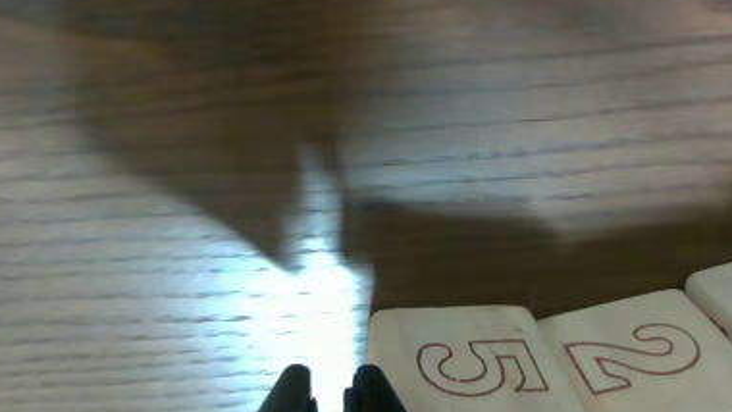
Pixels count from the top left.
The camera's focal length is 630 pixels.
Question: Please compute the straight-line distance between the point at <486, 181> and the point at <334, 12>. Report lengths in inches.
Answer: Straight line: 1.5 inches.

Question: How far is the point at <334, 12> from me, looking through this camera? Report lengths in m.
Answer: That's 0.091 meters.

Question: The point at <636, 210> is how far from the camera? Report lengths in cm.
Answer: Its depth is about 11.3 centimeters.

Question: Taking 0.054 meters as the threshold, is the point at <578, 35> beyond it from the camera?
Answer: yes

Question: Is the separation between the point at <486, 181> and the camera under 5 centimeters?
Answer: no

